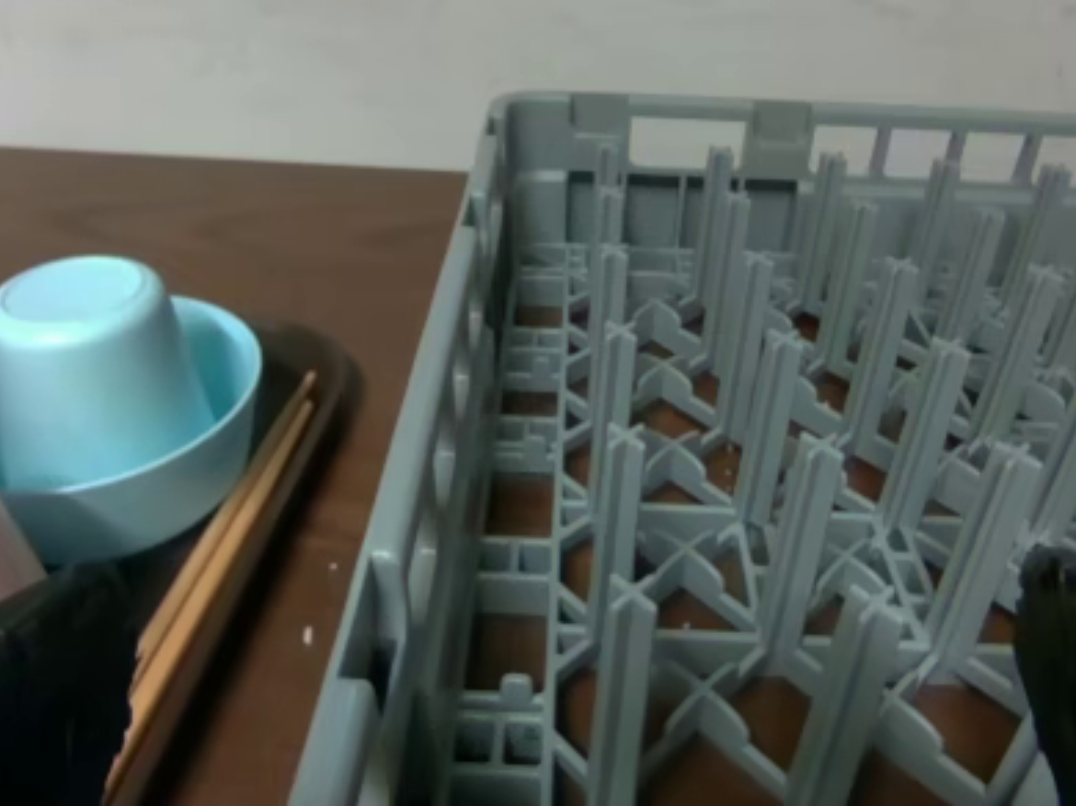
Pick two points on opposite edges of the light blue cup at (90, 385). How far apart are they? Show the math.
True size ≈ 7.4 cm
Edges: (49, 263), (118, 469)
Size in pixels = sqrt((118 - 49)^2 + (469 - 263)^2) = 217 px
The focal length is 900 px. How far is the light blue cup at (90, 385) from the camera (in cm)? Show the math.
Distance = focal length * true size / size in pixels = 900 * 7.4 / 217 = 30.7 cm
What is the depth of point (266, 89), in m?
0.579
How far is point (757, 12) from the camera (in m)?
0.525
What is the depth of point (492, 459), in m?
0.326
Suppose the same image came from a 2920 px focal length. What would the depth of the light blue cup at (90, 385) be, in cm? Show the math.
Distance = focal length * true size / size in pixels = 2920 * 7.4 / 217 = 99.6 cm
